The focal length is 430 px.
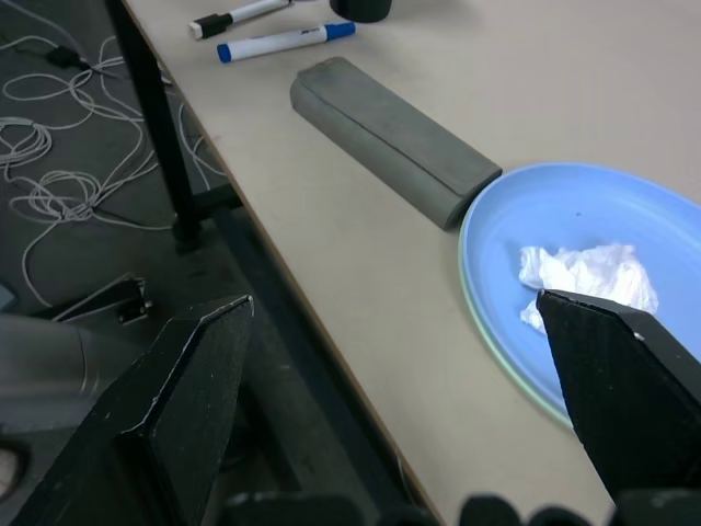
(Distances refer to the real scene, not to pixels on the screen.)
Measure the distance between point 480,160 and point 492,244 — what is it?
0.057m

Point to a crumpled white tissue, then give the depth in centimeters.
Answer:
[586, 279], 22.2 centimeters

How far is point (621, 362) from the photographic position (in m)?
0.072

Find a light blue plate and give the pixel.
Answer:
(581, 219)

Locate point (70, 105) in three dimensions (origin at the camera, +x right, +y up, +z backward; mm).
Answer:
(-803, 449, -1220)

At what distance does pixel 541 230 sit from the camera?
0.872ft

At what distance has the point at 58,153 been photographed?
1120 mm

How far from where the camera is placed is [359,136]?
11.22 inches

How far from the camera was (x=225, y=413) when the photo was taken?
0.081 metres

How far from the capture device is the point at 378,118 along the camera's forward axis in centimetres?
28.6

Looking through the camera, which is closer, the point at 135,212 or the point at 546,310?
the point at 546,310

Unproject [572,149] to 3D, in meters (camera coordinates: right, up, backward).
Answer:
(0.167, 0.085, -0.324)

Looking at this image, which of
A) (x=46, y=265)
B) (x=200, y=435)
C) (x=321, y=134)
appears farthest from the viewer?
(x=46, y=265)

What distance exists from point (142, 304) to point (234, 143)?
69.8 centimetres

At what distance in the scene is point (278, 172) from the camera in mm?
284

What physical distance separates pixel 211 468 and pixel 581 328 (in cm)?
7.2

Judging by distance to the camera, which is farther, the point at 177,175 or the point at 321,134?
the point at 177,175

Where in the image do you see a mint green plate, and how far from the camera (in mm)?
[498, 353], 212 mm

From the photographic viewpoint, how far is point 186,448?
0.211ft

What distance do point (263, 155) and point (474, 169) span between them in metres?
0.138
